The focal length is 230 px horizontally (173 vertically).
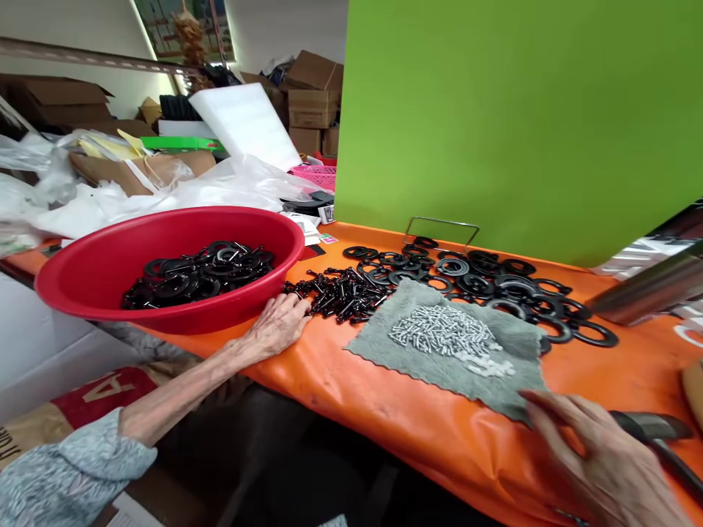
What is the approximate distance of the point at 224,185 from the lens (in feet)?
1.860

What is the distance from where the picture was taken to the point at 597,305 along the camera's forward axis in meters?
0.462

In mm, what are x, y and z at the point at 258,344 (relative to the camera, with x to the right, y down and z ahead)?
(-111, 128, 259)

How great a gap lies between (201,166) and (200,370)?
777 millimetres

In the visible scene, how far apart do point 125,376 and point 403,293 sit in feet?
2.310

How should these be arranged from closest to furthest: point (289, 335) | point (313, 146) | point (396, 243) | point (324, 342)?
point (289, 335) → point (324, 342) → point (396, 243) → point (313, 146)

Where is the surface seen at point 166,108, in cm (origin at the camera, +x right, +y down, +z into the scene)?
(-58.9, -65.6, 64.9)

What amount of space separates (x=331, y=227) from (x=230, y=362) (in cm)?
50.3

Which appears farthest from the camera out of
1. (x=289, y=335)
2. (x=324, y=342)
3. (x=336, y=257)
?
(x=336, y=257)

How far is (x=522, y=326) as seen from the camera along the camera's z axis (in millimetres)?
377

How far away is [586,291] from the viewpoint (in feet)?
1.702

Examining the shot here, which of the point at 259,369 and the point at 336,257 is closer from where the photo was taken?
the point at 259,369

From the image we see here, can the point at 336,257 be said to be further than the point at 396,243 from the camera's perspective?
No

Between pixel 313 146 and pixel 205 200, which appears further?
pixel 313 146

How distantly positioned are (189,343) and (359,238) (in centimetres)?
46.4

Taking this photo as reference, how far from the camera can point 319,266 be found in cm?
48.3

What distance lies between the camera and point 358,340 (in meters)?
0.343

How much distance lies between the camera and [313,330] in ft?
1.158

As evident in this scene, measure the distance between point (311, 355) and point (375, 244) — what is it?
36.8 cm

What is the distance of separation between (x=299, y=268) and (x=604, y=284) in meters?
0.625

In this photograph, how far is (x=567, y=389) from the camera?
325 mm

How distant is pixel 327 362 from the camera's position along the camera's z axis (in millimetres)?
311

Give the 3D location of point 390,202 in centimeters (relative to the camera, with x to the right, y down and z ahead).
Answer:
(9.5, -20.2, 59.6)
